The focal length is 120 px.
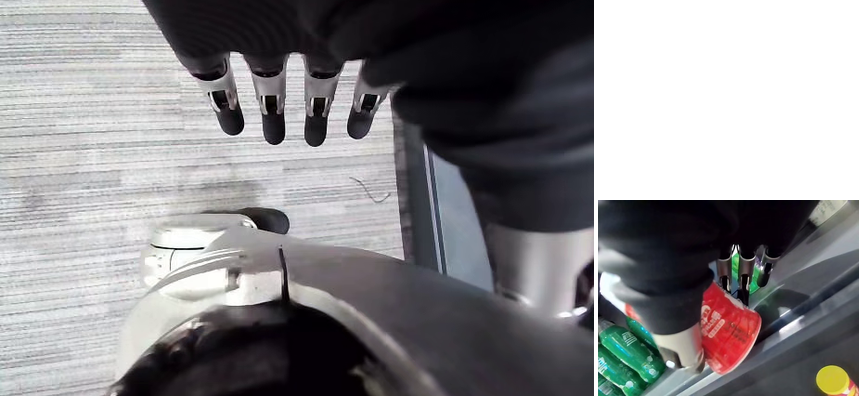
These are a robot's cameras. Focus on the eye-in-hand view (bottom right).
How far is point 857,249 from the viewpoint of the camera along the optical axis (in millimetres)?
88

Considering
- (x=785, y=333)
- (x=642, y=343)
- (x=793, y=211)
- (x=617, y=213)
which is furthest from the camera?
(x=642, y=343)

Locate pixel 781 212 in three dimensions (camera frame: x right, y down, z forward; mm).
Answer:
(29, -46, 64)

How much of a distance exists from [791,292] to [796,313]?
3.8 cm

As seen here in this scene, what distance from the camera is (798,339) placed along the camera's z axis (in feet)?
0.263

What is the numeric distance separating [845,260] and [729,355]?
0.361ft

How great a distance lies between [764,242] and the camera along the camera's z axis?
0.085 meters

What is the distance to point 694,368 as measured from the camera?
0.086 meters

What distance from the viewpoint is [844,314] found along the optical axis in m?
0.065

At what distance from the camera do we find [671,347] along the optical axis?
0.240ft

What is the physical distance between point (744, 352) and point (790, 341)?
0.109ft

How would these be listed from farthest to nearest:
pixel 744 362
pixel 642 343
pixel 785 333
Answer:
pixel 642 343
pixel 744 362
pixel 785 333

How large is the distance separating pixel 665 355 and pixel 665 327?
0.96 inches

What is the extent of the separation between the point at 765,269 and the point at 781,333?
0.083m

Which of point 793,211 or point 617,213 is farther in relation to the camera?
point 793,211

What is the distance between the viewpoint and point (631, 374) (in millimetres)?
330

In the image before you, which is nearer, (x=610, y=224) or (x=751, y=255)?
(x=610, y=224)

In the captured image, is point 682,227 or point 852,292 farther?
point 852,292

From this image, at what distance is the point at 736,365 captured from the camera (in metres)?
0.094

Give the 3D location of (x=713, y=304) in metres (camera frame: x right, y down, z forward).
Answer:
(-0.009, 0.002, 0.097)

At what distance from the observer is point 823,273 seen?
0.099 metres

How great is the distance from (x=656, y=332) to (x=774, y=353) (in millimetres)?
87

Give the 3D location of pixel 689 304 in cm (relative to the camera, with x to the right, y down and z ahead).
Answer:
(-1.8, 0.1, 6.2)
